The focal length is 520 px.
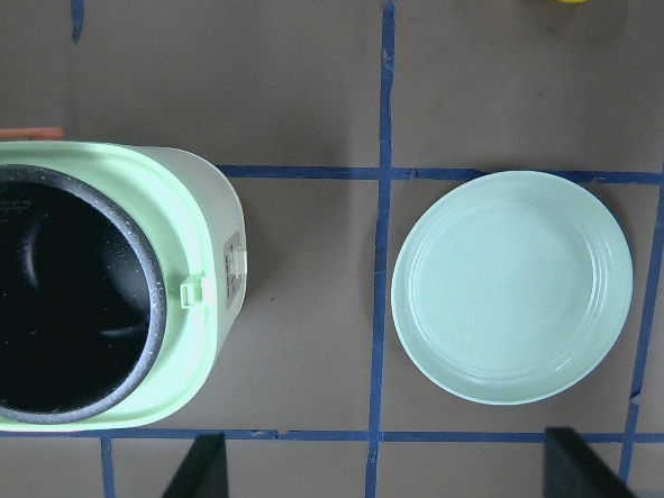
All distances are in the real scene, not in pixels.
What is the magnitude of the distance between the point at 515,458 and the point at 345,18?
41.9 centimetres

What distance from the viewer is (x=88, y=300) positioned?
1.306 feet

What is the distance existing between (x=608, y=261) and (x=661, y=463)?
217 millimetres

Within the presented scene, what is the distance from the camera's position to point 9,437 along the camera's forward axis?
48.3cm

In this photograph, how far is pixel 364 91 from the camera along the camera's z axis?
421mm

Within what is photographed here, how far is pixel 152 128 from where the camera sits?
429mm

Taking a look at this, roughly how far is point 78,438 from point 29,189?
0.266 m

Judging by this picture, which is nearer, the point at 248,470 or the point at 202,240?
the point at 202,240

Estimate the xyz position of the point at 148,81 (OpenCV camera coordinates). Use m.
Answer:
(-0.147, -0.135, 0.421)

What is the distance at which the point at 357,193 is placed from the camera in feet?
1.435

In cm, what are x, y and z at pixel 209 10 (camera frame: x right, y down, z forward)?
(-9.6, -18.7, 41.0)

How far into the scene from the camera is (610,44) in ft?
1.347

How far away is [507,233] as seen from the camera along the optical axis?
1.427ft

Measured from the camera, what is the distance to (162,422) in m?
0.479

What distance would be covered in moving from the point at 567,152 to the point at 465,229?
4.23 inches

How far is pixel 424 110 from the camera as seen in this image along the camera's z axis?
0.423 meters

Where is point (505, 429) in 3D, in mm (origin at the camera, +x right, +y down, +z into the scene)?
(161, 168, 478)

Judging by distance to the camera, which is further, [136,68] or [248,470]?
[248,470]

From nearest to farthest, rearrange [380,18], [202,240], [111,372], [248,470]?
[202,240]
[111,372]
[380,18]
[248,470]

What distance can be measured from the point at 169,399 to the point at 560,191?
330 millimetres

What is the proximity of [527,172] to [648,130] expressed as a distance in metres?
0.114

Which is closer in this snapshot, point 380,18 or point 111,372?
point 111,372

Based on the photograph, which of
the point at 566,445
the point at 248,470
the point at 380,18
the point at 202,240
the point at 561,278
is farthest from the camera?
the point at 248,470
